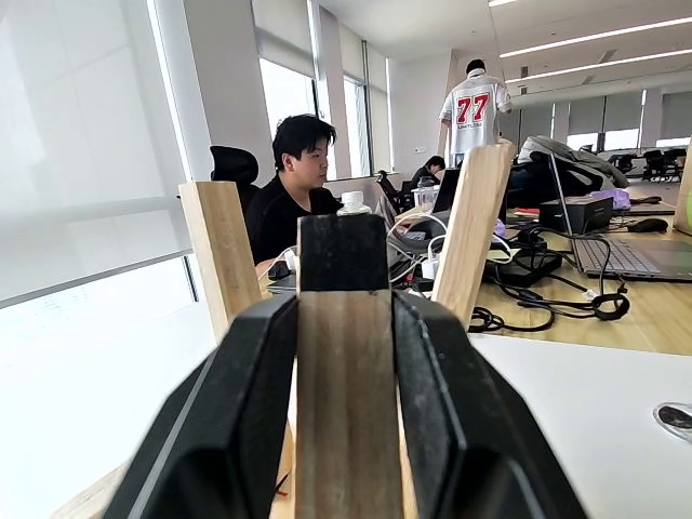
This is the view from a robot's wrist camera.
1. Please report the distance between the lens and the wooden bar near column 348, row 434.
A) 43 mm
B) 90 mm
C) 186 mm
D) 21 mm
B
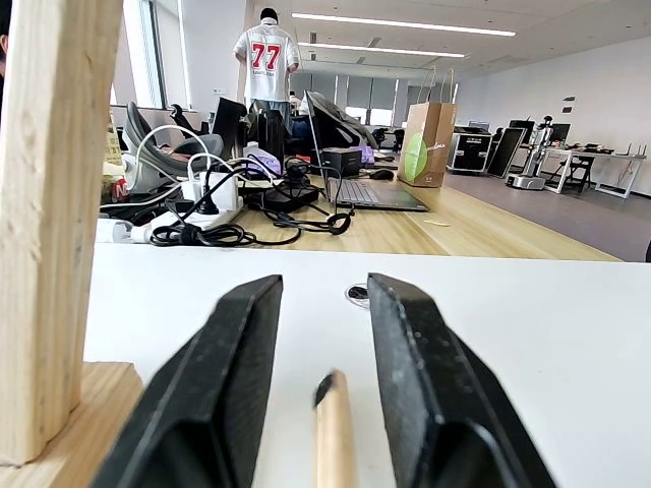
2. Please report the distance between the lens and the spot at pixel column 278, row 226.
A) 357 mm
B) 224 mm
C) 570 mm
C
